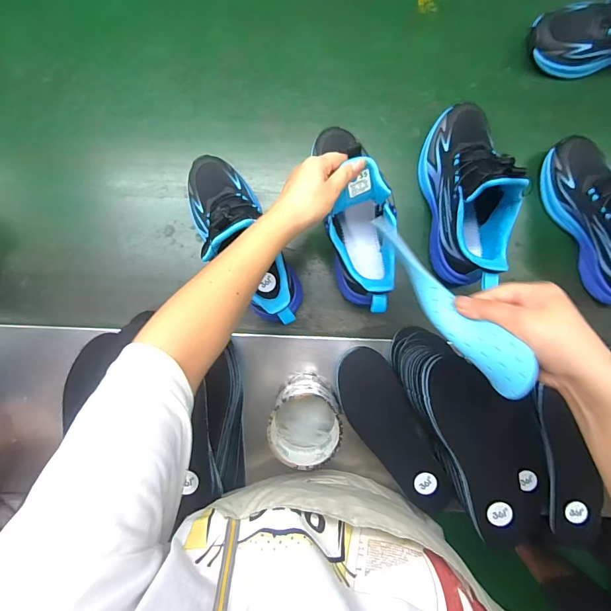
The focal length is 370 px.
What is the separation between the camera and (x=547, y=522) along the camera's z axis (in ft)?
1.663

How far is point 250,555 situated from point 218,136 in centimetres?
52.2

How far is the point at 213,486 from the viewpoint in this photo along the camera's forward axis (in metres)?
0.425

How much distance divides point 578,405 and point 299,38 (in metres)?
0.576

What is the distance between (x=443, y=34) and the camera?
0.551 meters

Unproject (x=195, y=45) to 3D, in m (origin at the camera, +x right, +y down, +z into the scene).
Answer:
(-0.161, -0.380, 0.545)

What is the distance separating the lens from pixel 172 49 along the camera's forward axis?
1.790ft

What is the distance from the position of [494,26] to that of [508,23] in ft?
0.072

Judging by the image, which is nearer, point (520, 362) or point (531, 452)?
point (520, 362)

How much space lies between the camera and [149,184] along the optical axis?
0.547 metres

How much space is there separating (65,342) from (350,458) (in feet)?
1.472

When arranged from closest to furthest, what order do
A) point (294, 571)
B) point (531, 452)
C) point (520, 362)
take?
point (294, 571)
point (520, 362)
point (531, 452)

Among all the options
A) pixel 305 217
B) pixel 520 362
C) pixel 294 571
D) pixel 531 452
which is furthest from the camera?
pixel 531 452

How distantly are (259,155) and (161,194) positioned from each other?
0.155 meters

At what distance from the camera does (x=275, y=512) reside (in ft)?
0.834

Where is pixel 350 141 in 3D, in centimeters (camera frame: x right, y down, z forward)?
(6.0, -21.9, 49.7)

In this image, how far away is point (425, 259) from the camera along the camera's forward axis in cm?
54.8

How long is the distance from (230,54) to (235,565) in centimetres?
61.8

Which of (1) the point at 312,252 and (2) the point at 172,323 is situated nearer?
(2) the point at 172,323

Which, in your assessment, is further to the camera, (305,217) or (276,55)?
(276,55)

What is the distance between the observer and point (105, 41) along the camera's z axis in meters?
0.545

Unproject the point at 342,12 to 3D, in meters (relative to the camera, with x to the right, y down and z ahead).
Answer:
(0.054, -0.428, 0.544)

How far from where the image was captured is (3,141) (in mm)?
548
